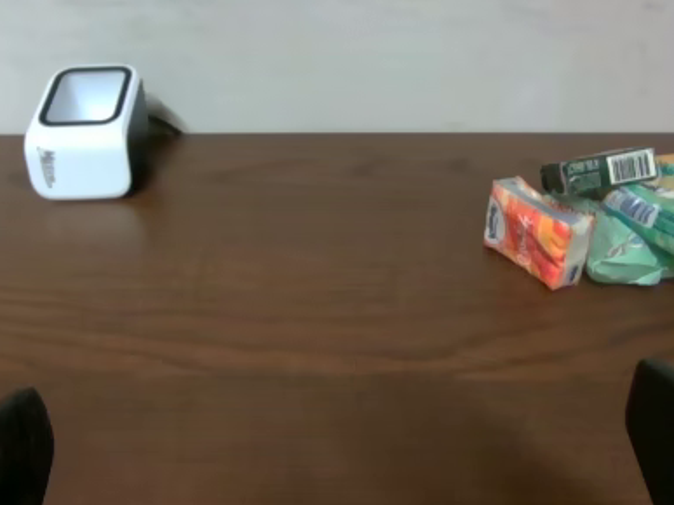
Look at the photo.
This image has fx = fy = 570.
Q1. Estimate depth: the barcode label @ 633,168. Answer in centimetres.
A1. 38.4

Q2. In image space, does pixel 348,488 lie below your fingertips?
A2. yes

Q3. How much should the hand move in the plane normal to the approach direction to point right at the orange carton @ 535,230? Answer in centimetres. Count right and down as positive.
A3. (13.6, 8.8)

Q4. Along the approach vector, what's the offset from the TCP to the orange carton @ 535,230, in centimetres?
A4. 26.2

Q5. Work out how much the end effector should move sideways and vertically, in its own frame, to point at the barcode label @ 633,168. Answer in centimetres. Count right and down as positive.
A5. (20.9, 5.6)

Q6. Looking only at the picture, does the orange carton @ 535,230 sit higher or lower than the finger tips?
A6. higher

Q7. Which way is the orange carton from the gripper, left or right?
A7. right

